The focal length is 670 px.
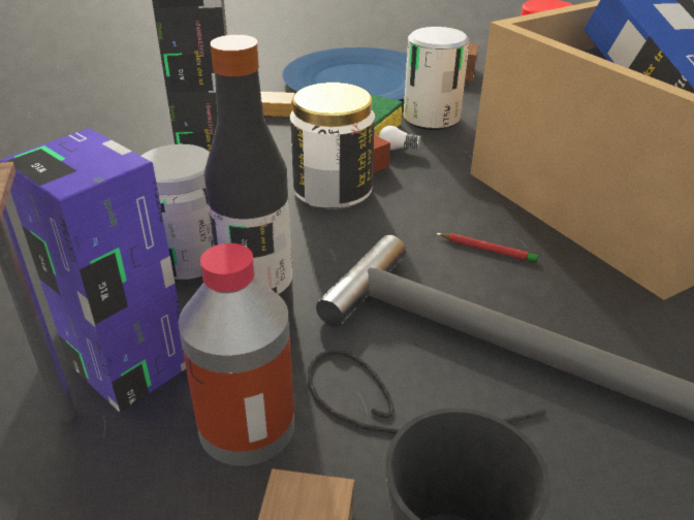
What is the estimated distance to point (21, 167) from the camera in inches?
15.83

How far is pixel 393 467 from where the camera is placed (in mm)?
355

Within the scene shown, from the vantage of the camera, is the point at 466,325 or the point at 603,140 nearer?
the point at 466,325

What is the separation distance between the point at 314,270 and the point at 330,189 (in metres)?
0.105

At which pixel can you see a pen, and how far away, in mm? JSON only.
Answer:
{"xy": [491, 247], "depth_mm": 638}

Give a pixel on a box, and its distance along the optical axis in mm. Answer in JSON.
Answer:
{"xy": [102, 261], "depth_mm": 411}

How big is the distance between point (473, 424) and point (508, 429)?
0.020 metres

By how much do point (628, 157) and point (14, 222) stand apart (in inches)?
23.22

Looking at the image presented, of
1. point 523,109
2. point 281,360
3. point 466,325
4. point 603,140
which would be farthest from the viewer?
point 523,109

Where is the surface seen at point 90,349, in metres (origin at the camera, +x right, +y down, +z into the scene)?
(-0.177, 0.062, 0.457)

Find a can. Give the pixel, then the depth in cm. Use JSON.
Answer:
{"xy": [435, 77], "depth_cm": 81.3}

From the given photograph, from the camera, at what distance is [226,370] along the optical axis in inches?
15.33

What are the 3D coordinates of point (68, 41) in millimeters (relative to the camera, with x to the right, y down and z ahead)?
(-476, -373, 1131)

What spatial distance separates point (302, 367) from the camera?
51.6cm

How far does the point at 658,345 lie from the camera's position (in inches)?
21.30

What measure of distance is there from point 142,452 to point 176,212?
0.199m

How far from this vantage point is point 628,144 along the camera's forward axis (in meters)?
0.570

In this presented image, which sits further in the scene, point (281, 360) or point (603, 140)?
point (603, 140)

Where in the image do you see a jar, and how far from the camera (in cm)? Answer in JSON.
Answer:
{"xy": [333, 144], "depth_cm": 65.1}

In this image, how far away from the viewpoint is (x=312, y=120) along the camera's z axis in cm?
64.5

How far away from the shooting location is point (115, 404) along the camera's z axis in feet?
1.563
